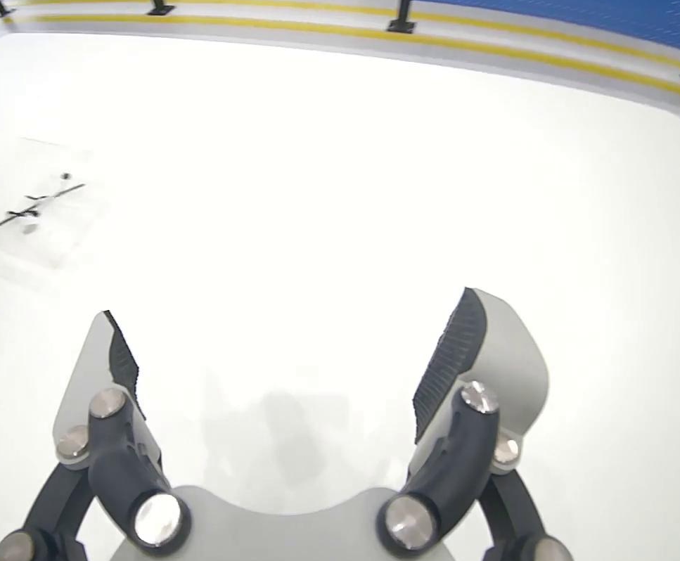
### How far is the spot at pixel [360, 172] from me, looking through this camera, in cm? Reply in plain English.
Relative to the camera, the spot at pixel [360, 172] sits at a depth of 31 centimeters.

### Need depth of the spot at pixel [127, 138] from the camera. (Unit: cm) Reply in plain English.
The range from the camera to the spot at pixel [127, 138] is 34 centimeters.

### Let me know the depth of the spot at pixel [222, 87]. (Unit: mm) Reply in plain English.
In this image, the depth of the spot at pixel [222, 87] is roughly 395 millimeters.

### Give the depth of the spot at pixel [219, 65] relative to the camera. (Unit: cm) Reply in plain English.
The distance between the lens and the spot at pixel [219, 65] is 43 centimeters.

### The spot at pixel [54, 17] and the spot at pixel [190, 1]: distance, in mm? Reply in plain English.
Going straight from the spot at pixel [54, 17] to the spot at pixel [190, 1] covers 1006 millimeters.

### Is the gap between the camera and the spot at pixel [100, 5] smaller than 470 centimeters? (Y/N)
Y.

